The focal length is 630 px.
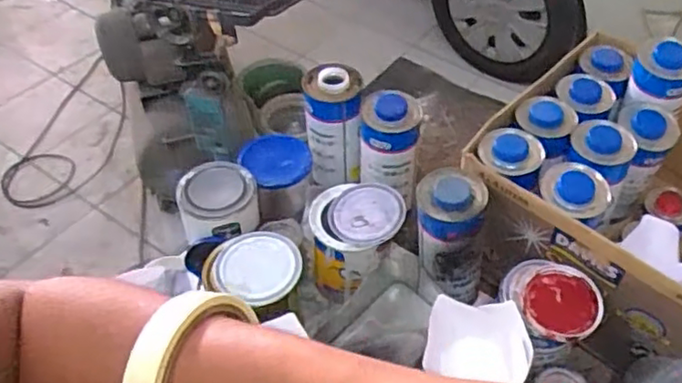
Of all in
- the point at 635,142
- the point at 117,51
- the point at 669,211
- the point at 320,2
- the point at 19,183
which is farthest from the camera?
the point at 320,2

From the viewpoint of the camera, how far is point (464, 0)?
7.707 ft

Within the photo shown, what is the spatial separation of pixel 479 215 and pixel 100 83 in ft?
6.819

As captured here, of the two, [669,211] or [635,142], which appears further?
[669,211]

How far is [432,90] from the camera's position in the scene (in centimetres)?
125.0

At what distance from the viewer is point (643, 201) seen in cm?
91.8

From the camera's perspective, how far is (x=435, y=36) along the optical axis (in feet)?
8.324

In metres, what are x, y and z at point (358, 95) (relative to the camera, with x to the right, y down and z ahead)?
(0.026, -0.137, 0.898)

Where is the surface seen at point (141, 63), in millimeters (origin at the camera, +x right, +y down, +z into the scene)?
(-492, -322, 1656)

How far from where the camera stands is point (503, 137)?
797 mm

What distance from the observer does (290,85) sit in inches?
83.14

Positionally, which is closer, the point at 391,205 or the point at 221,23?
the point at 391,205

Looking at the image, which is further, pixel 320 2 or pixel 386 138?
pixel 320 2

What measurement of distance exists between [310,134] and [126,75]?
94.8 centimetres

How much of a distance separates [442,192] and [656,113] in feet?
1.111

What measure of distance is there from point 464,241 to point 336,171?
0.994ft

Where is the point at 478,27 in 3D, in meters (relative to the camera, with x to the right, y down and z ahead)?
(0.515, -0.613, 2.301)

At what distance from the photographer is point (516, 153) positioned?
782 mm

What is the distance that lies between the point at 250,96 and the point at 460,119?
3.555 feet

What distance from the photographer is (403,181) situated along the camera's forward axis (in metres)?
0.926

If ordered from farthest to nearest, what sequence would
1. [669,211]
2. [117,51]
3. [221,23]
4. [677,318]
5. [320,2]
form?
1. [320,2]
2. [117,51]
3. [221,23]
4. [669,211]
5. [677,318]

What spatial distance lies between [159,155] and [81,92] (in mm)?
965

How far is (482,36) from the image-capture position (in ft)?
7.532
